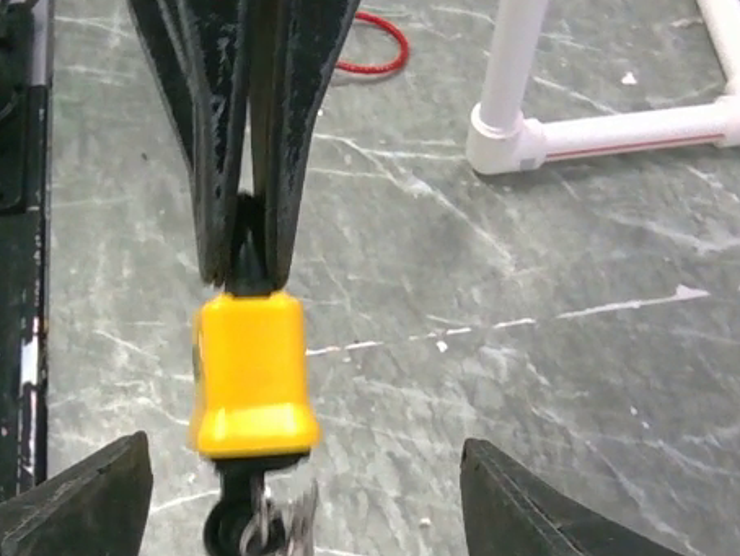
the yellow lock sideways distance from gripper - left: 1.1cm
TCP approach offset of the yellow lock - 0.8cm
